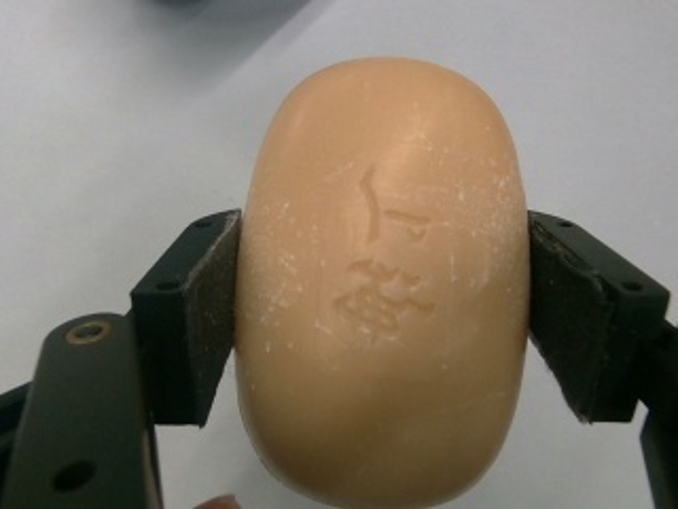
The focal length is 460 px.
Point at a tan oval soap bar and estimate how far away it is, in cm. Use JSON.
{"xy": [384, 270], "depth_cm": 7.4}
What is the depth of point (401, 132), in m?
0.080
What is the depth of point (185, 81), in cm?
19.7
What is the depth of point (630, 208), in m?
0.192
